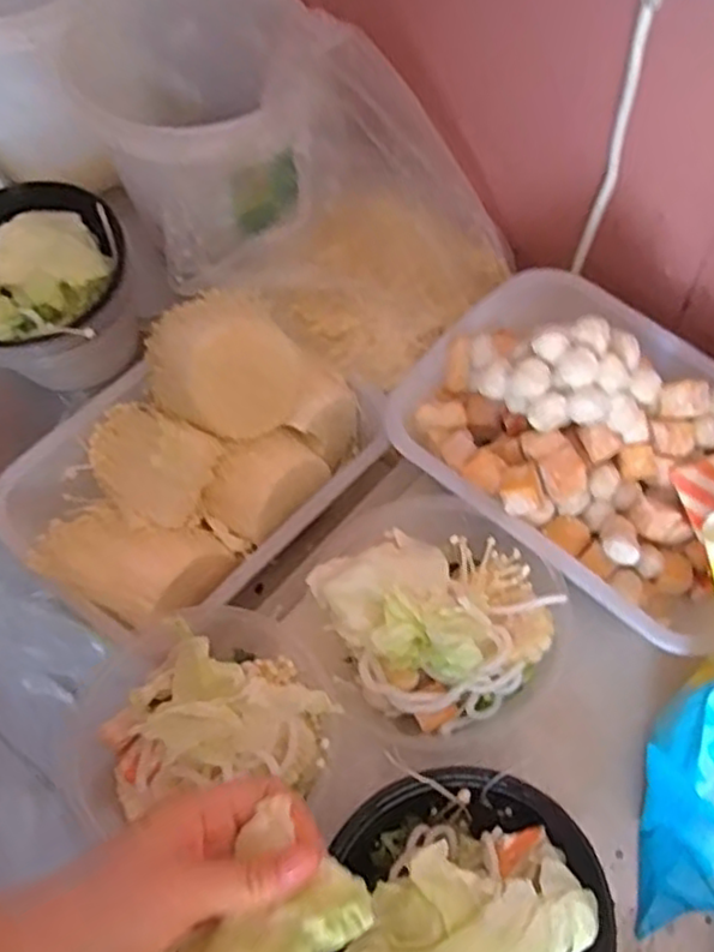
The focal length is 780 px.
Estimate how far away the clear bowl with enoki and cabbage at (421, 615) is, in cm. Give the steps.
Opposite edges: (345, 539), (517, 706)
Physical size ≈ 16.1 cm
Apparent size = √((517 - 345)² + (706 - 539)²) = 240 px
Depth = focal length × physical size / apparent size = 780 × 16.1 / 240 = 52.3 cm
